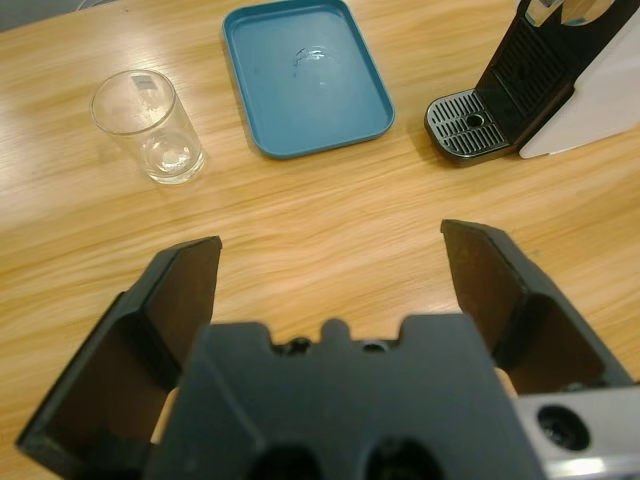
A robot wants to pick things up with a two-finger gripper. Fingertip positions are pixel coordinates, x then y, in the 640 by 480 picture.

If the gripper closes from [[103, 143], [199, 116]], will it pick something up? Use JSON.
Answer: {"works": true}

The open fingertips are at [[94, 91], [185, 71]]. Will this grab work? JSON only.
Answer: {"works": false, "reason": "misses"}

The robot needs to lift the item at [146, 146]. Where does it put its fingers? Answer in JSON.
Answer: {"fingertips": [[105, 149], [191, 101]]}

